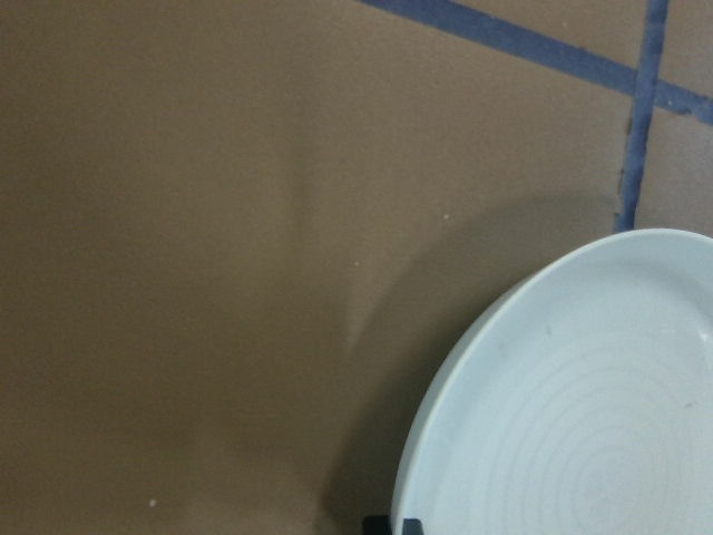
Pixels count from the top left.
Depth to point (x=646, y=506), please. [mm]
195 millimetres
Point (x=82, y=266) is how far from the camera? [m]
0.130 metres
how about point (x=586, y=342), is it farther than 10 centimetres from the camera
yes
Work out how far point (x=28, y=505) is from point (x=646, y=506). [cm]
20.5 centimetres
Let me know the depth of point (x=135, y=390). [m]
0.136 metres
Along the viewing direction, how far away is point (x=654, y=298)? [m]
0.185 metres
